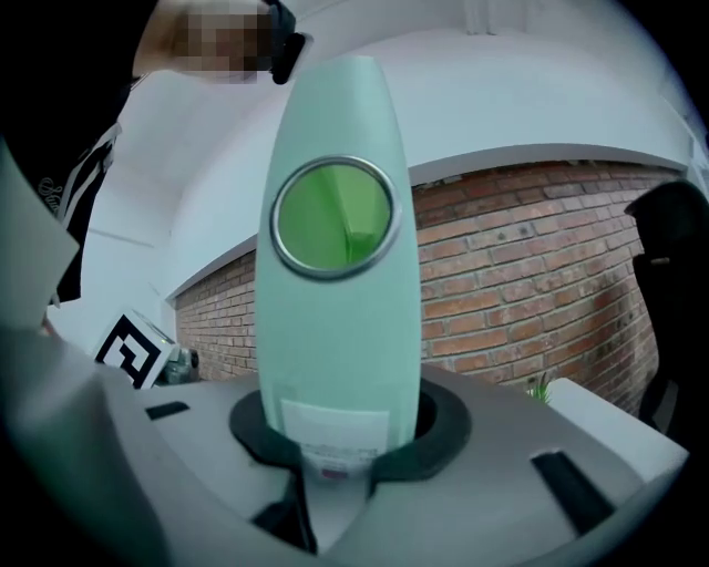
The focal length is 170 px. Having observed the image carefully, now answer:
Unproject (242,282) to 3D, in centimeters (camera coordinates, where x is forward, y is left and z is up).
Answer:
(83.8, 64.3, -2.3)

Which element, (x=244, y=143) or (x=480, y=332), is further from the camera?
(x=244, y=143)

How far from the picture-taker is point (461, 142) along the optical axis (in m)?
0.359

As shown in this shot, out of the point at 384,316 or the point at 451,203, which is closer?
the point at 384,316

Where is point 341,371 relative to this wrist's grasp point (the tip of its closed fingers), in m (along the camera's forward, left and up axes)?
(-0.054, -0.002, 0.021)

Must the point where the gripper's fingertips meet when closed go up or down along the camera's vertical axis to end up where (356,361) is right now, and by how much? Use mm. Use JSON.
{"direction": "up", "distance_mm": 25}

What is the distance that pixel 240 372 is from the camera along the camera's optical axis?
0.770 metres

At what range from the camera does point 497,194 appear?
425 mm

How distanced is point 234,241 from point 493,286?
1.031 meters

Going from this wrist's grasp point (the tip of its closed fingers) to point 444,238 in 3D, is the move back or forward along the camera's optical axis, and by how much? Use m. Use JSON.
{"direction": "forward", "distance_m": 0.378}

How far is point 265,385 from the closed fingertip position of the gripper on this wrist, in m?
0.060

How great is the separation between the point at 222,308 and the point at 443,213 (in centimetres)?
128.7

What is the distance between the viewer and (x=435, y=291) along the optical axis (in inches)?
18.74

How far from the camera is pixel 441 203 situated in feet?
1.634

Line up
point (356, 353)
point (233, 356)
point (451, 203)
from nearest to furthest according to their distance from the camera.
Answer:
point (356, 353) → point (451, 203) → point (233, 356)

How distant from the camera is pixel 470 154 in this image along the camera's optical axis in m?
0.356

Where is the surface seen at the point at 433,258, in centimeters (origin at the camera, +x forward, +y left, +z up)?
(49.1, -24.0, 6.3)

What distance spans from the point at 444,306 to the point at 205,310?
152.2 centimetres

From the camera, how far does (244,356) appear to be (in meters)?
0.767

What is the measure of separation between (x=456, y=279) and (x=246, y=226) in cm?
84.4

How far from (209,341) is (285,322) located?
4.710ft

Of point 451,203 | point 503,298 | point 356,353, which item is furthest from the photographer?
point 451,203

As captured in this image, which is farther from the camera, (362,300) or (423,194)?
(423,194)

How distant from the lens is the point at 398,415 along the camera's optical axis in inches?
1.99

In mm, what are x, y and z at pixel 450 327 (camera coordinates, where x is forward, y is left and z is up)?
(446, -277, -143)

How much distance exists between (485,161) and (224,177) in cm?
137.4

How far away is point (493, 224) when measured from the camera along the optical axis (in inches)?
16.82
